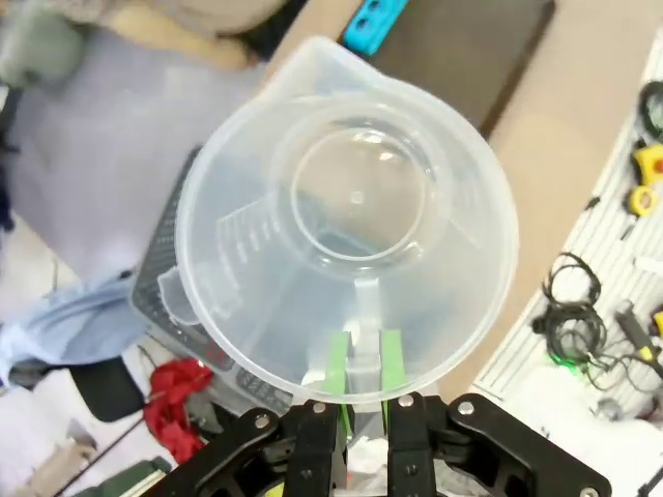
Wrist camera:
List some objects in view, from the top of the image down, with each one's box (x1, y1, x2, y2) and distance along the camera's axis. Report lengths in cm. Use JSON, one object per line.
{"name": "yellow tape measure", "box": [633, 143, 663, 186], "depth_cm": 56.7}
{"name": "black coiled cable", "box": [531, 252, 658, 393], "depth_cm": 70.1}
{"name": "light blue cloth", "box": [0, 275, 148, 385], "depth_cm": 129.1}
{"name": "red cloth", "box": [143, 359, 212, 464], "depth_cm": 160.5}

